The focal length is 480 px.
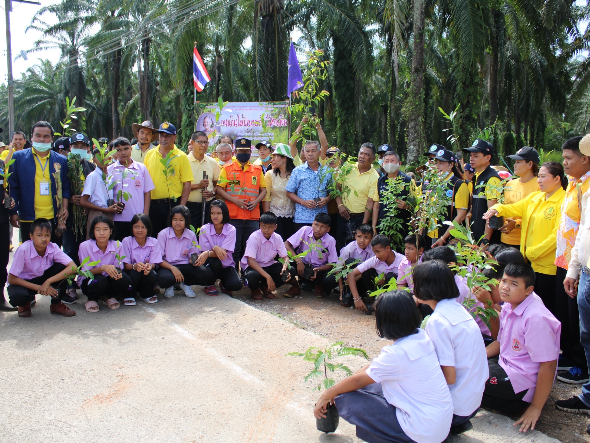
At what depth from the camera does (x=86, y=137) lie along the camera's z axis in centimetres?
626

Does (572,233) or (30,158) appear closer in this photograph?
(572,233)

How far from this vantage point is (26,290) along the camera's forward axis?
4.89m

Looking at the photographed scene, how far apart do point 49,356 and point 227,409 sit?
1.78 metres

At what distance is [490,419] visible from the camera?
10.3 ft

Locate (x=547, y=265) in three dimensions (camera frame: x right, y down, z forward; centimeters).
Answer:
(222, 39, 417)

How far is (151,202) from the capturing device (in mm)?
6454

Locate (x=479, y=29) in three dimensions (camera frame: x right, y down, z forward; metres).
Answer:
(4.56, -4.73, 11.75)

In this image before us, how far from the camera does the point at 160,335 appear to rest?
4545 millimetres

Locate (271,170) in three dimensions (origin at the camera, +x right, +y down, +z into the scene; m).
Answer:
(-0.34, -0.75, 7.06)

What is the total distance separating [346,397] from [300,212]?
399cm

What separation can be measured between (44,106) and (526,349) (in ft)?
133

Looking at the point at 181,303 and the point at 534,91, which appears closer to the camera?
the point at 181,303

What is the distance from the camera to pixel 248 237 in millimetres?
6812

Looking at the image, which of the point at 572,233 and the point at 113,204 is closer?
the point at 572,233

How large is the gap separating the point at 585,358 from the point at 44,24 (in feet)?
114

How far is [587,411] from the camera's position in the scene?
324 cm

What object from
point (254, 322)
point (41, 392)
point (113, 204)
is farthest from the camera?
point (113, 204)

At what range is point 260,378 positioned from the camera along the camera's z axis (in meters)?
3.73

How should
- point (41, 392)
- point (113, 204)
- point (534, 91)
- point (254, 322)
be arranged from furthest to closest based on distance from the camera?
point (534, 91) > point (113, 204) > point (254, 322) > point (41, 392)

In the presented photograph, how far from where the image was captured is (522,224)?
4.45m

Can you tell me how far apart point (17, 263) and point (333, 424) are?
12.3 feet

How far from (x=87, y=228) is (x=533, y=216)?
16.6 feet
